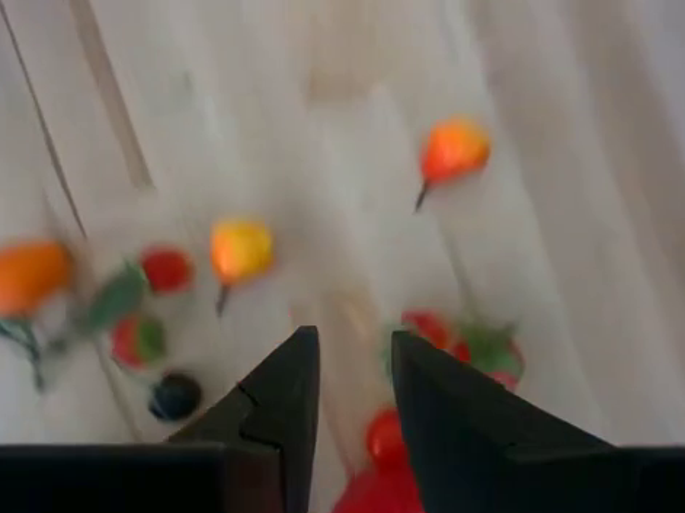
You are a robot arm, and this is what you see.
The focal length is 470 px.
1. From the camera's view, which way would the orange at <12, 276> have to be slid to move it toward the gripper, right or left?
right
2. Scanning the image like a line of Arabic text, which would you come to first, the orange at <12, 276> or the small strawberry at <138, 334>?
the small strawberry
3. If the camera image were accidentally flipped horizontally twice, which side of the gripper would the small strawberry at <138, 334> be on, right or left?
left
